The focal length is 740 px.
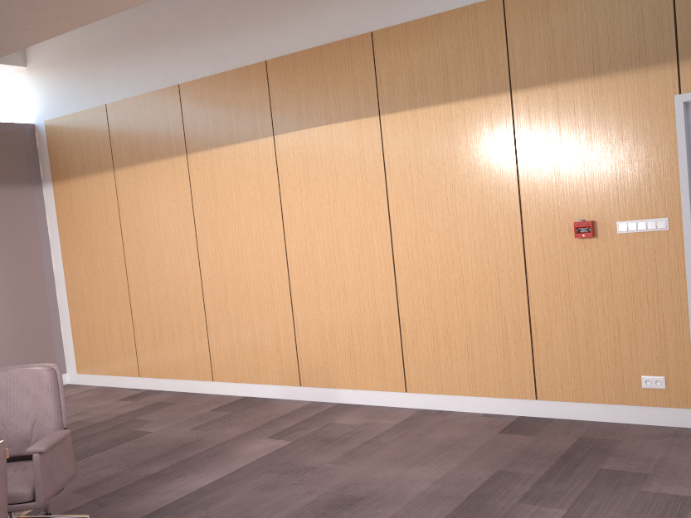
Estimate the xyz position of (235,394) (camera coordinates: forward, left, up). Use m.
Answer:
(7.08, 1.07, -1.32)

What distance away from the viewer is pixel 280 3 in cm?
631

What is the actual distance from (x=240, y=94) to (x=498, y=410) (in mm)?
3543

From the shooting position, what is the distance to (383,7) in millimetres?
5786

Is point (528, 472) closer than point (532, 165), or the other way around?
point (528, 472)

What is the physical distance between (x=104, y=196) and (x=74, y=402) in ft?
7.17

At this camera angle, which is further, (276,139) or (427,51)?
(276,139)

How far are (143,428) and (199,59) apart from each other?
341cm

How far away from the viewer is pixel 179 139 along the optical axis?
7.12 meters

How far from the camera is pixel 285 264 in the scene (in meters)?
6.56

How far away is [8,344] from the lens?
313 inches

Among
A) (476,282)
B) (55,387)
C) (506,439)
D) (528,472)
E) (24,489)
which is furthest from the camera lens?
(476,282)

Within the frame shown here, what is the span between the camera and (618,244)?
5.00m

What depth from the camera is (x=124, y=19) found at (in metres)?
7.38

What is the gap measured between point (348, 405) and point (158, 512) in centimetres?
234

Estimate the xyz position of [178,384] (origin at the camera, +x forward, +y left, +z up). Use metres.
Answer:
(7.50, 1.72, -1.29)

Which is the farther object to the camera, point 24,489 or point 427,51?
point 427,51

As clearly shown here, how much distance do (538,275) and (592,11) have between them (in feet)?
5.94

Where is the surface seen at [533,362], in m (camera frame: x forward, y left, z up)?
(5.41, -1.38, -0.76)

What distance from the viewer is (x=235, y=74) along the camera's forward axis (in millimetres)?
6659

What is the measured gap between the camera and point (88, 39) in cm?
771

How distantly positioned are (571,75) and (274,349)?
344 cm

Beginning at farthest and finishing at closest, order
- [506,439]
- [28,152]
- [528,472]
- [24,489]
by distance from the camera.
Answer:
[28,152] → [506,439] → [528,472] → [24,489]
